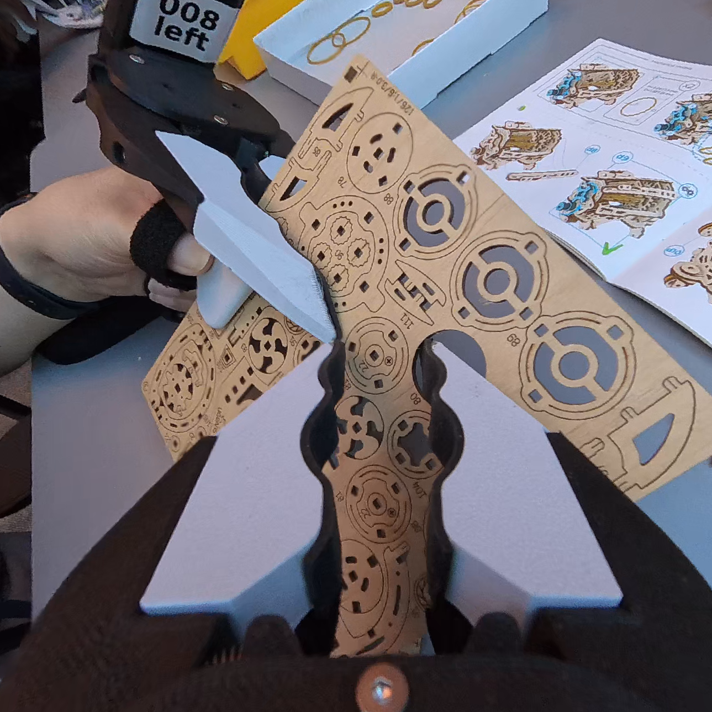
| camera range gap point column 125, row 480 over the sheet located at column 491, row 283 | 13 centimetres. |
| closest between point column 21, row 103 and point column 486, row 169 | Point column 486, row 169. |
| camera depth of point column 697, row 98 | 24 centimetres. |
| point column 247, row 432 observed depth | 10 centimetres. |
